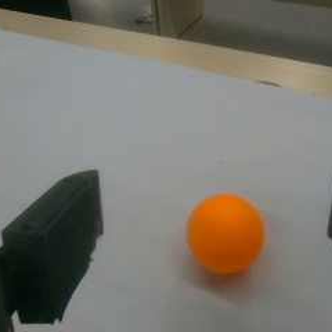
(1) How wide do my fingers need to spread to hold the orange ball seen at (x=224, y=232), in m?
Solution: 0.039 metres
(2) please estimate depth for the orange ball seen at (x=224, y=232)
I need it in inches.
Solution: 5.7 inches
